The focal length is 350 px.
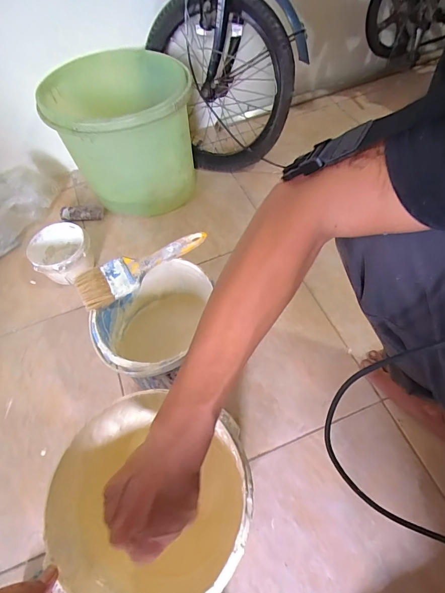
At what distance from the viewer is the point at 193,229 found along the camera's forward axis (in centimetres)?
79.5

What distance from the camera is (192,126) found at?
891 millimetres

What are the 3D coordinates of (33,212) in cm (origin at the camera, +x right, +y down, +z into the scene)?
(-43.2, -19.3, 79.5)

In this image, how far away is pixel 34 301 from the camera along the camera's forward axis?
2.340 feet

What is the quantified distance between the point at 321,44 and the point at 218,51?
33.2cm

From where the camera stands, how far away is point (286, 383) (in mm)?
577

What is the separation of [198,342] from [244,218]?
20.58 inches

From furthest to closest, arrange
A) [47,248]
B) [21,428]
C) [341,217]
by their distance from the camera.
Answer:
[47,248] > [21,428] > [341,217]

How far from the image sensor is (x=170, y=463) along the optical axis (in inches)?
11.25

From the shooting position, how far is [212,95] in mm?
740

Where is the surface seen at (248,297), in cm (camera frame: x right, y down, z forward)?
(2.2, 0.1, 28.9)

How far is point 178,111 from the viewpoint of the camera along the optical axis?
25.11 inches

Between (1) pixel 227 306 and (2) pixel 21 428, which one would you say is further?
(2) pixel 21 428

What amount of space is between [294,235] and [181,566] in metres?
0.403

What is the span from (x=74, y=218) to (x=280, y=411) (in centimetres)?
62.8

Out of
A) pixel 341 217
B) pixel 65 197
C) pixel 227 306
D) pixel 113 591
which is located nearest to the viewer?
pixel 341 217

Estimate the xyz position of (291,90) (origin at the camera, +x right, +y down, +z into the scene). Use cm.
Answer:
(14.4, -42.9, 72.4)

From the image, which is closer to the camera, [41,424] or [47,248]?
[41,424]

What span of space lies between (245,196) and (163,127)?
0.828ft

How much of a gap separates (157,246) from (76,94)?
36.4 cm

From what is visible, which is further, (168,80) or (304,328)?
(168,80)

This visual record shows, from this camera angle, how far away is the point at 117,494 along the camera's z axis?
304 millimetres

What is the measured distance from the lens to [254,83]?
727 mm
